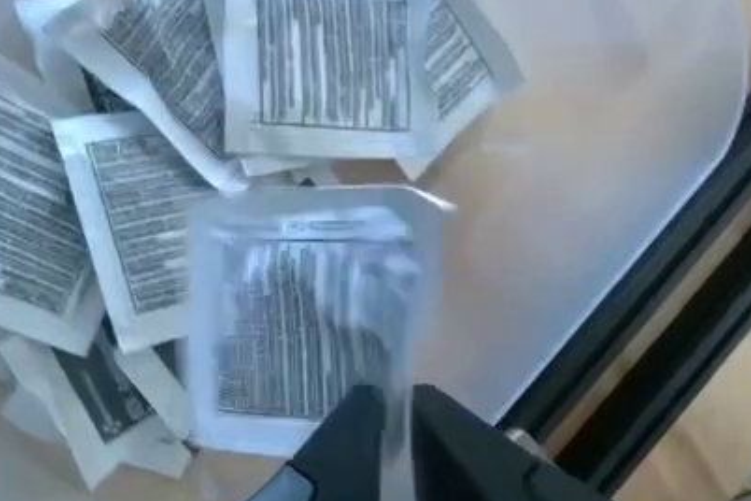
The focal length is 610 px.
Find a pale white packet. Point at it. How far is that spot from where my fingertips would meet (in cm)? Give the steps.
Where the fingertips would meet: at (409, 418), depth: about 10.9 cm
Pale white packet: at (325, 38), depth: about 15.2 cm
Forward = object depth - fingertip depth = 15.2 - 10.9 = 4.3 cm
Right of the fingertips: about -1.7 cm
Down from the fingertips: about -8.8 cm
Distance = sqrt(forward^2 + right^2 + down^2) = sqrt(4.3^2 + (-1.7)^2 + (-8.8)^2) = 9.9 cm
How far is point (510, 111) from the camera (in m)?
0.206
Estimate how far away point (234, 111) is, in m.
0.147
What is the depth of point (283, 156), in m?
0.153
